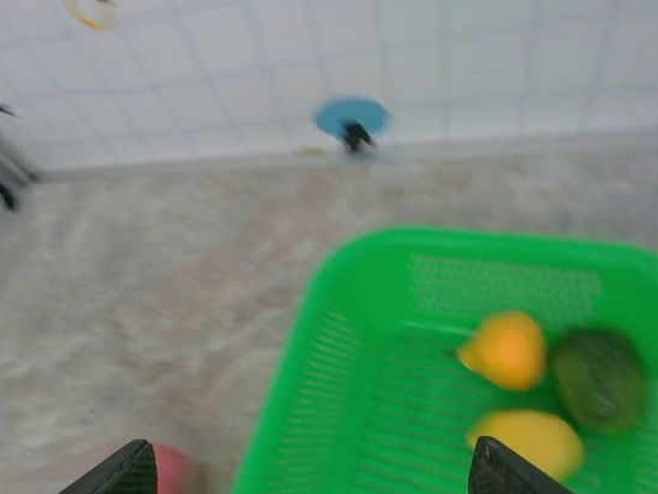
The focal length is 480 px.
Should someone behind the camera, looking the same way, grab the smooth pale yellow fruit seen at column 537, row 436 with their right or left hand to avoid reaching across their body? right
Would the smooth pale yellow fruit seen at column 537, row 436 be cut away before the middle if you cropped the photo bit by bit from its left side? no
